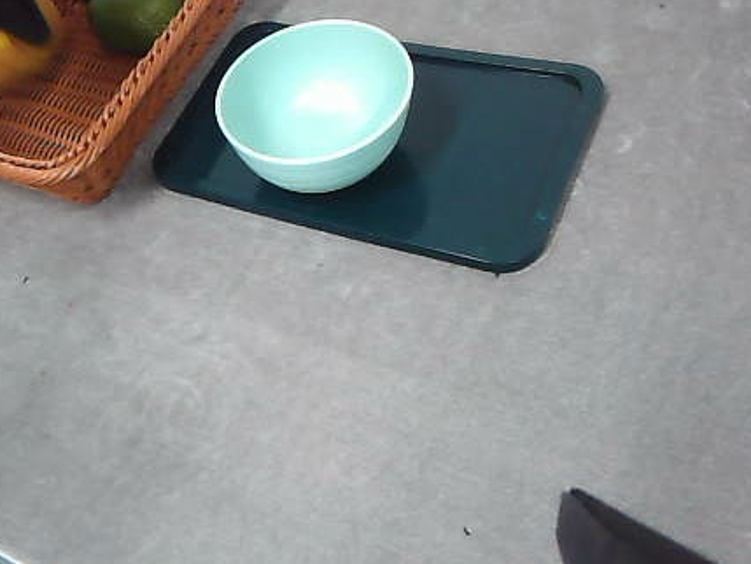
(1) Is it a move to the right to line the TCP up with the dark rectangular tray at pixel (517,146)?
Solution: Yes
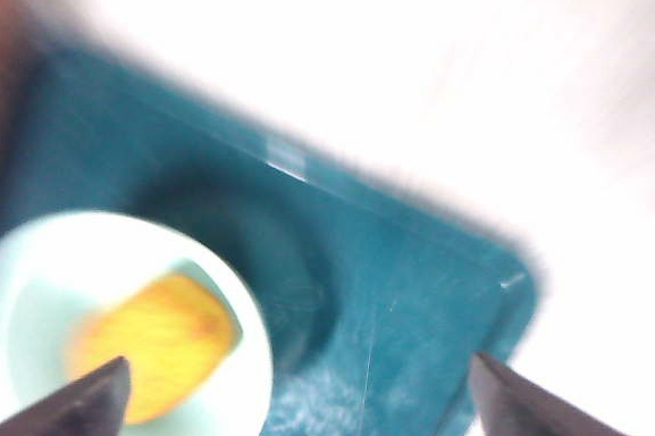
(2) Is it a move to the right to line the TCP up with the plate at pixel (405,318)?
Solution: Yes
